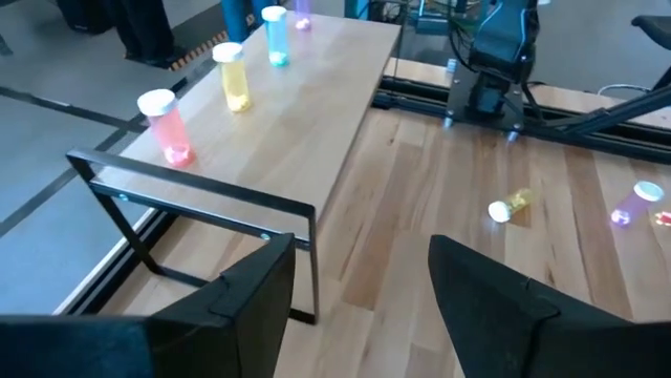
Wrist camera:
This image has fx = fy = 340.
Give the lateral move that would center the gripper on the cap at pixel (226, 51). (in millimeters) Return JSON. Positive means right.
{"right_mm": -114}

How should I move — left/right, up/down — so the gripper aims at the pink bottle at pixel (157, 103) (millimeters)? Return JSON. Positive means right and down.
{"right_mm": -148, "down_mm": -31}

Which way, up or down in the wrist camera picture, should the jaws move so they point straight at the cap at pixel (226, 51)? Return JSON.
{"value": "up"}

